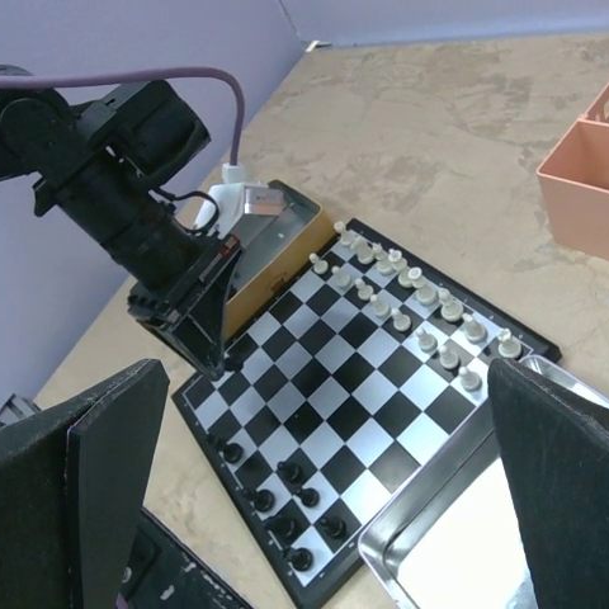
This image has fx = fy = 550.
Please say if the silver tray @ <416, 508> is on the left or right of the tool. right
Advance the TCP 0.02 meters along its approach direction: would it remain short of the small black pawn @ <300, 557>? Yes.
does the board @ <338, 402> fall within 0.77 meters of gripper tips Yes.
Is the small black pawn @ <300, 557> on the gripper's right or left side? left
How much further along its pointing direction must the tool tip go to reach the level of the silver tray (metres)? Roughly is fine. 0.06
